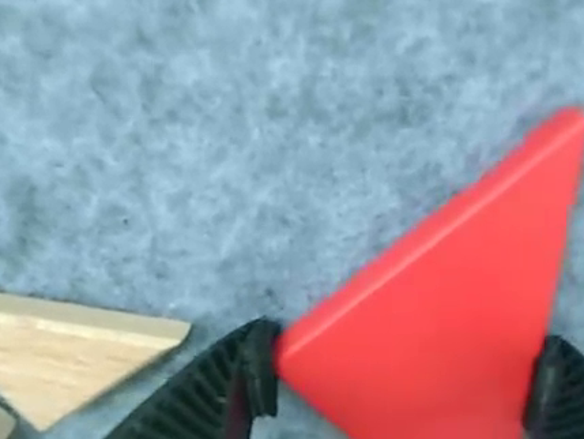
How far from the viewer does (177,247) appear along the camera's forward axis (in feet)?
0.370

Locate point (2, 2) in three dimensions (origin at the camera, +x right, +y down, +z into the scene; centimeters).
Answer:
(-4.5, -3.3, 9.9)

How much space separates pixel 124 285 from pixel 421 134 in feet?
0.200

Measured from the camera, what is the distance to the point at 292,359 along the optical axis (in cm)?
10.7

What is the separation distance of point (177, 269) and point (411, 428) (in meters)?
0.052

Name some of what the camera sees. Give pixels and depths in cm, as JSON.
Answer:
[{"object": "red triangle", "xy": [448, 308], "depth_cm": 10.2}]

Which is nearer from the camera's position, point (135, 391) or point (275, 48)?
point (275, 48)

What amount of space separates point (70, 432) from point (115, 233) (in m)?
0.048

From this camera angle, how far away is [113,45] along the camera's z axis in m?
0.100

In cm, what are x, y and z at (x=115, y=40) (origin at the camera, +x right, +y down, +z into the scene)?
(-2.8, -2.8, 10.0)

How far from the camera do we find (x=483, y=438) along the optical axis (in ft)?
0.368

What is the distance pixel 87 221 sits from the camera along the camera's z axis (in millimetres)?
112

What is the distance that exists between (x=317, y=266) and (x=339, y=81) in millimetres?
33

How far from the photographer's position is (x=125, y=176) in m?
0.108

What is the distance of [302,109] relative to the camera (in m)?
0.101

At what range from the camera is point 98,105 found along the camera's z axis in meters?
0.104

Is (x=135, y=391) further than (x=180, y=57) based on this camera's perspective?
Yes
